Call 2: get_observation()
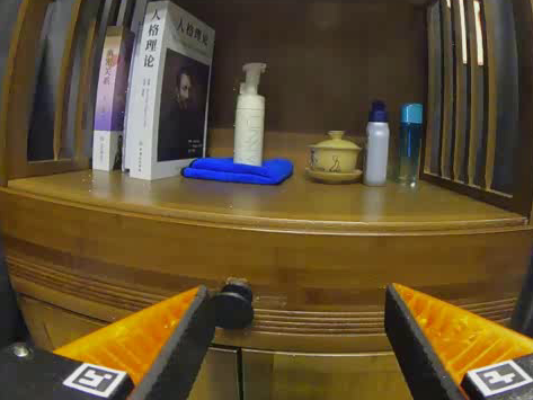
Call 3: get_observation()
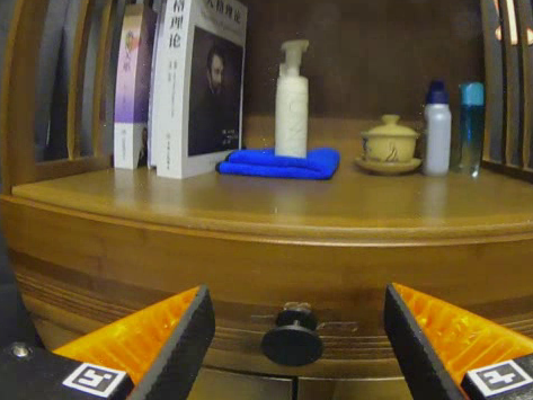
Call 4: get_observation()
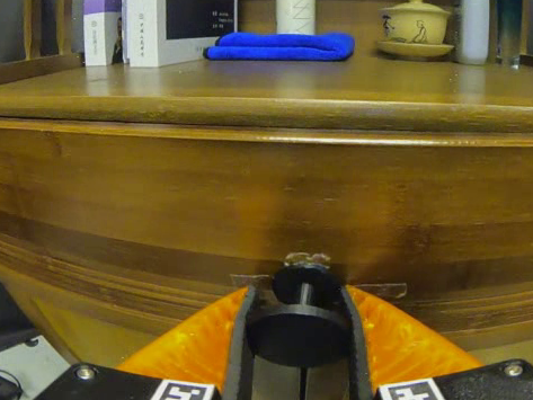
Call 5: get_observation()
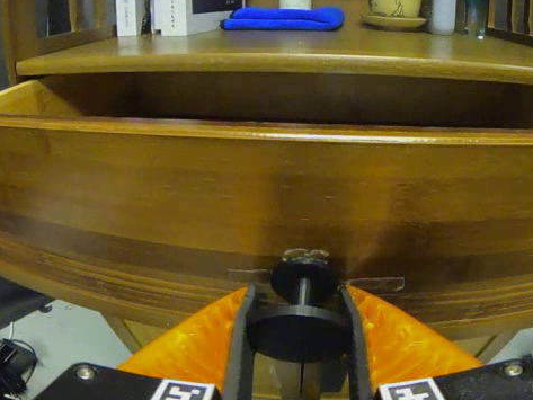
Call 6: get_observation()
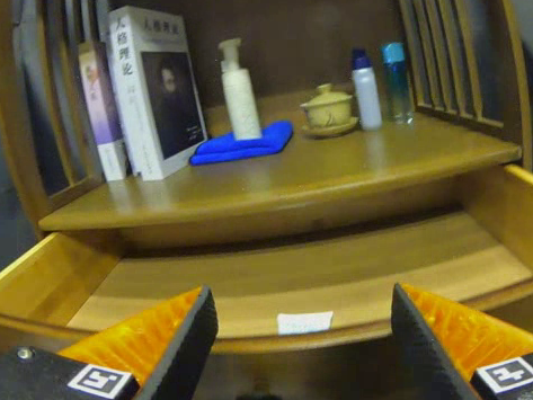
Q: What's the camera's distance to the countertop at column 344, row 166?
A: 38.7 centimeters
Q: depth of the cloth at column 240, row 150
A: 52.3 centimeters
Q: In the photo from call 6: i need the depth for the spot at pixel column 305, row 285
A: 38.5 centimeters
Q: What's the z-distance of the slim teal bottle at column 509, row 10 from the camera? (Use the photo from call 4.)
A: 29.9 centimeters
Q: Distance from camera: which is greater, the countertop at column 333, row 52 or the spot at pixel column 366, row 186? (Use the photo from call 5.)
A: the countertop at column 333, row 52
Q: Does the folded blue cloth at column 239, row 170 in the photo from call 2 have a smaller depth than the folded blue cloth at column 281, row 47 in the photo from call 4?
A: no
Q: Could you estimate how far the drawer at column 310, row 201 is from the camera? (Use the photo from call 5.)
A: 13.1 centimeters
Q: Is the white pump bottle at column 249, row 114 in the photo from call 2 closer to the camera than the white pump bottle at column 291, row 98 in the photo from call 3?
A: no
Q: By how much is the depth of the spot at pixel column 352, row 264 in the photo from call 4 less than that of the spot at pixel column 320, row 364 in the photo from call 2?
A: 16.8 centimeters
